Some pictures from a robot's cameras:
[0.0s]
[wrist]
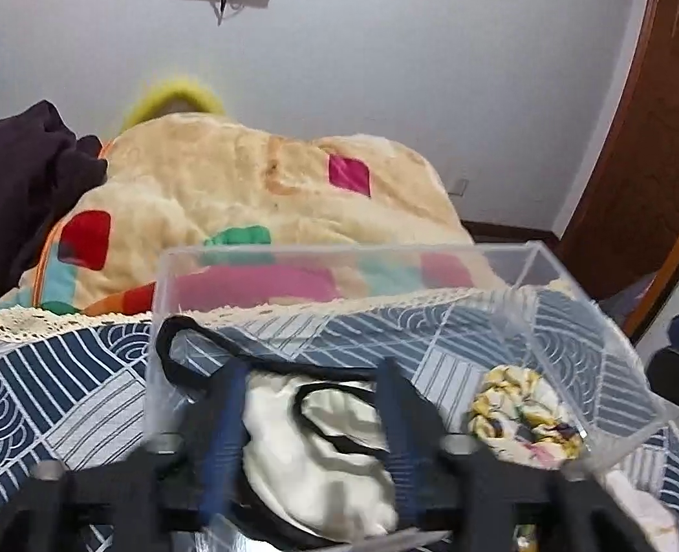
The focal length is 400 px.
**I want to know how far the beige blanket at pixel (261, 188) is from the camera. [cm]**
62.1

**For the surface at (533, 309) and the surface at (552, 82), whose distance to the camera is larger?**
surface at (552, 82)

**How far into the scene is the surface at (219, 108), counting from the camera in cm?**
132.1

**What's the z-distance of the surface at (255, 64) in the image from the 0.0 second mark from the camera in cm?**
125.3

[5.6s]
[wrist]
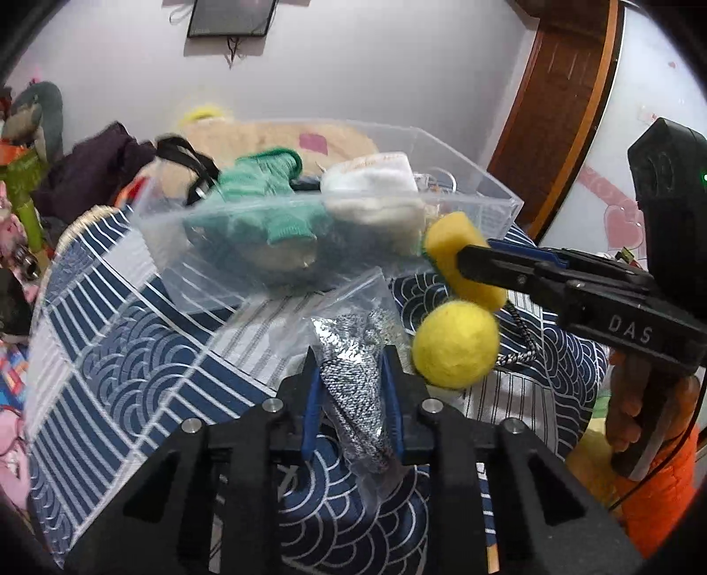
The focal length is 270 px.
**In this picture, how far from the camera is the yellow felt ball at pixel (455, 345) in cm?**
12.2

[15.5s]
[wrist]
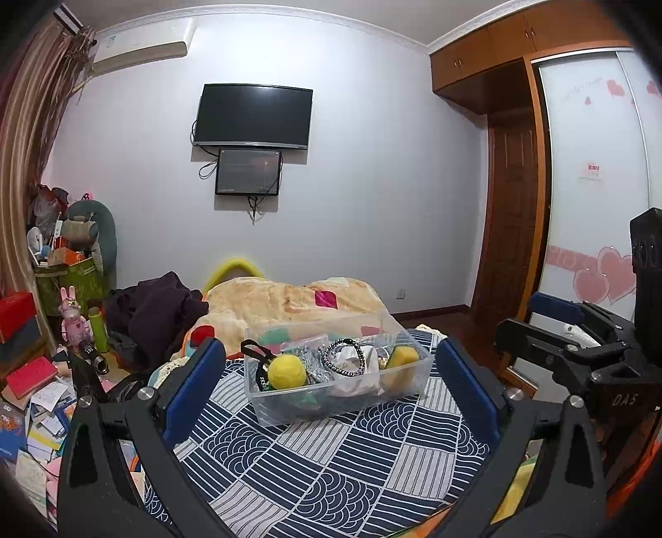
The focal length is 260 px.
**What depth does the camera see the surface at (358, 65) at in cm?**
149.5

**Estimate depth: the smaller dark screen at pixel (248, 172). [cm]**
142.1

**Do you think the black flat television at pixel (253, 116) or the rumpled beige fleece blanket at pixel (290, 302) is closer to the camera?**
rumpled beige fleece blanket

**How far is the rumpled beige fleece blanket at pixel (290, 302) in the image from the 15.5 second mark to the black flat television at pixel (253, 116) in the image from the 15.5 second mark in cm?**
121.2

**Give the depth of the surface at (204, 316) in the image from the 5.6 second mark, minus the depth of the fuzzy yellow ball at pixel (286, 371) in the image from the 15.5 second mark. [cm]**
-13.9

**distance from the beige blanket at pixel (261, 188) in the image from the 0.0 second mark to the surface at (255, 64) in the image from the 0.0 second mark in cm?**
89.8

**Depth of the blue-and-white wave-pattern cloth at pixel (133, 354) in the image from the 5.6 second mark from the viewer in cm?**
11.8

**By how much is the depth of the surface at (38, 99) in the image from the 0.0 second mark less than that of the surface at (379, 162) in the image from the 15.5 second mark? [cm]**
71.1

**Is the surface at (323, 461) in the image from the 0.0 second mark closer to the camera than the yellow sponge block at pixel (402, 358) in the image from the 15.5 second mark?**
Yes.

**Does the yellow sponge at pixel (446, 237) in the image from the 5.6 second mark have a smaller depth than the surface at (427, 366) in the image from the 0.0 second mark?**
Yes.

